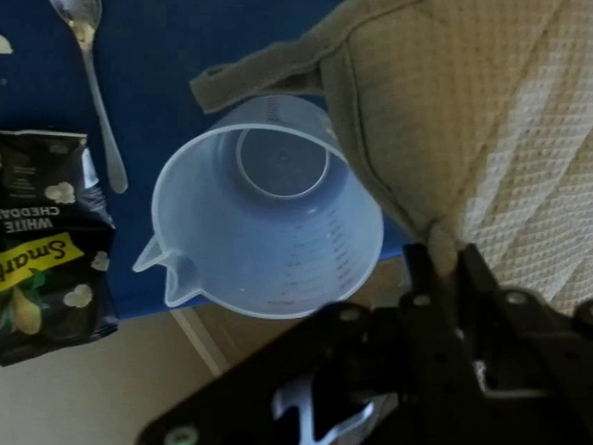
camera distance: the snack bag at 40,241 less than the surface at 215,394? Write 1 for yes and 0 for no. 0
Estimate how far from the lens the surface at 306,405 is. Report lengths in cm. 10.6 cm
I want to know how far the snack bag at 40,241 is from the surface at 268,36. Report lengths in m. 0.233 m
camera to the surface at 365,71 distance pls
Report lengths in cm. 15.8 cm
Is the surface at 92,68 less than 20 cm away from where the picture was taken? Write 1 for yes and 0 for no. 0
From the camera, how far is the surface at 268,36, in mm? 375 mm
